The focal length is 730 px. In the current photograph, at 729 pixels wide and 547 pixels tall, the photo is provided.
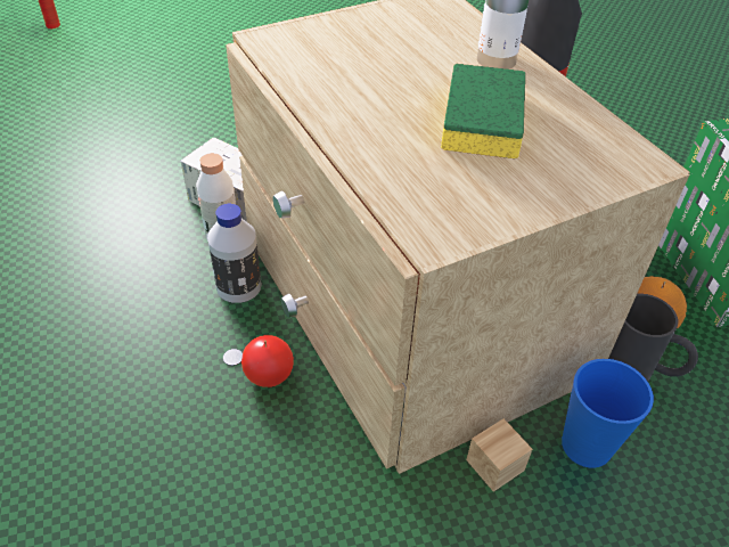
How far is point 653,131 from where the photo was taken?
126.1 cm

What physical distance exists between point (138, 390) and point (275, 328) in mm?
182

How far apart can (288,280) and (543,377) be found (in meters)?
0.329

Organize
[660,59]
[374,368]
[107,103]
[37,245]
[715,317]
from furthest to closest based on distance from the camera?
[660,59]
[107,103]
[37,245]
[715,317]
[374,368]

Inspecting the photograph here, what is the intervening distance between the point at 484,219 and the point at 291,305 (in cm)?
30.5

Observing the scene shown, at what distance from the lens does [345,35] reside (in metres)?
0.825

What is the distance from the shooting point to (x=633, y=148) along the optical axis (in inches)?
27.19

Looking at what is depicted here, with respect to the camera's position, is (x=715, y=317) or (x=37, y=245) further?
(x=37, y=245)

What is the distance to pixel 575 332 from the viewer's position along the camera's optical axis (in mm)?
772

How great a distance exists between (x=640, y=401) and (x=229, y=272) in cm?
50.5

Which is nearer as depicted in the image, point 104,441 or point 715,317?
point 104,441

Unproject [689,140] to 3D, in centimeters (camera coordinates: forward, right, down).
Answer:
(124.5, 55.7, -22.7)

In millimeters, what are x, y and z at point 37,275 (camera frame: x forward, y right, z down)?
(986, -444, 2)

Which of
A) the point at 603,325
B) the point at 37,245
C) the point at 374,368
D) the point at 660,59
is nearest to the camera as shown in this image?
the point at 374,368

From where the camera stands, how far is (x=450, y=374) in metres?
0.700

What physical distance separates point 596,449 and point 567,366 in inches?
3.83

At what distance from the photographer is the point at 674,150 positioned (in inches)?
48.16

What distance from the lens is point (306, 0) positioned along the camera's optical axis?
1.563 meters

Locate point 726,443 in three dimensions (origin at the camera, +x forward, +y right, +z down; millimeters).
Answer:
(834, 415, 195)

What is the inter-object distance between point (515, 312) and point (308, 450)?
0.957ft

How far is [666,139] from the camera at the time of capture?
124.5 cm

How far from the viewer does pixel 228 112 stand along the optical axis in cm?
126.5

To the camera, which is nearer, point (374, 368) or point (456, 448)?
point (374, 368)
